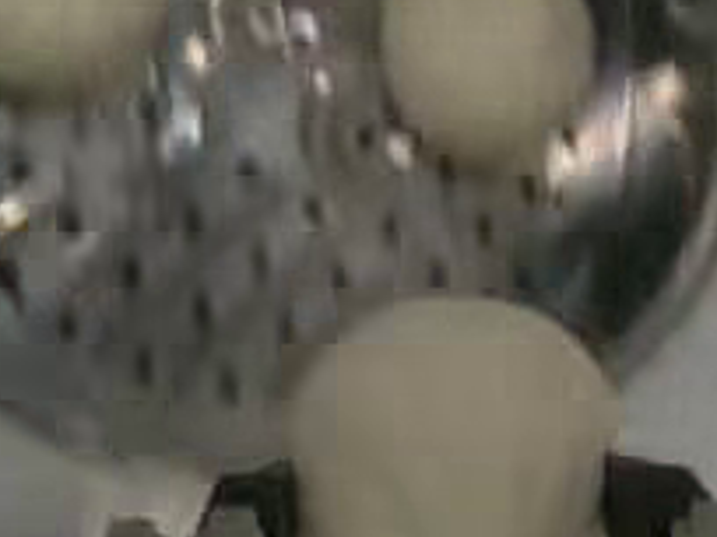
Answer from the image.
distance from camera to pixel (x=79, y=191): 13.9 inches
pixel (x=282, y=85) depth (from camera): 15.1 inches
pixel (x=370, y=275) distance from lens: 15.2 inches
